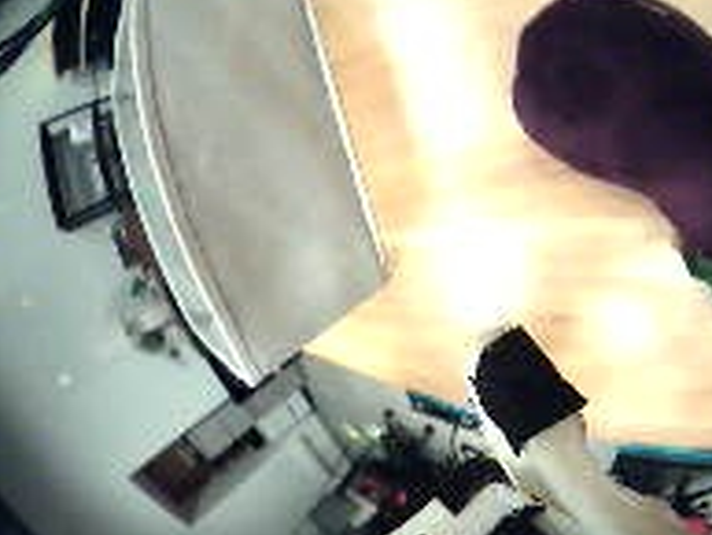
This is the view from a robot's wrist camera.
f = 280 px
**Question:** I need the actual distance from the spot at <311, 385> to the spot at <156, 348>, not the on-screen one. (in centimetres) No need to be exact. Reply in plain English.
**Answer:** About 176 centimetres apart.

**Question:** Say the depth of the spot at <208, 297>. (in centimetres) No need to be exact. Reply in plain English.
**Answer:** About 16 centimetres.

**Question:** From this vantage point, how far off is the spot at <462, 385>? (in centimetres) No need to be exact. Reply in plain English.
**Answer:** It's roughly 28 centimetres from the lens.

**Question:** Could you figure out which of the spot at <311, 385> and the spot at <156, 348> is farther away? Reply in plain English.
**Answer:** The spot at <311, 385> lies farther out.

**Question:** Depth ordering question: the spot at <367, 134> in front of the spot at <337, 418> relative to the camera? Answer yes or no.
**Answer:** Yes

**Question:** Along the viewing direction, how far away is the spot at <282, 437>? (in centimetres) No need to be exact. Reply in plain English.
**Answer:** Its depth is about 299 centimetres.

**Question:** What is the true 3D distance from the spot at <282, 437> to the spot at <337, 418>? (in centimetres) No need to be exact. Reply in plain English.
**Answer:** That's roughly 70 centimetres.

